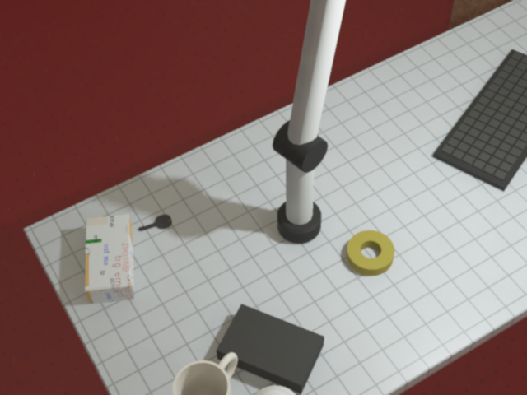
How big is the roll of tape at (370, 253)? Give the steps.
True size ≈ 7.1 cm
Edge pixels: (347, 253), (394, 253)
Size in pixels = 394 - 347 = 47 px
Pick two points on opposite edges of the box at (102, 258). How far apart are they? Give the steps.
True size ≈ 7.2 cm
Edge pixels: (85, 259), (132, 258)
Size in pixels = √((132 - 85)² + (259 - 258)²) = 47 px
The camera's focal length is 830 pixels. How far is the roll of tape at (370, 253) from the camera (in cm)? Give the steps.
Distance from the camera = focal length × true size / size in pixels = 830 × 7.1 / 47 = 125.4 cm
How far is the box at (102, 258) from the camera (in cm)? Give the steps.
Distance from the camera = focal length × true size / size in pixels = 830 × 7.2 / 47 = 127.1 cm
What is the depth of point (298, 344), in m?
1.164
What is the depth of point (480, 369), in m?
1.989
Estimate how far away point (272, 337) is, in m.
1.171
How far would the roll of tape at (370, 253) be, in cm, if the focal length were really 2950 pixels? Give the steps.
Distance from the camera = focal length × true size / size in pixels = 2950 × 7.1 / 47 = 445.6 cm
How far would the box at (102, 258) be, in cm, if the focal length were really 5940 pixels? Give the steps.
Distance from the camera = focal length × true size / size in pixels = 5940 × 7.2 / 47 = 910.0 cm
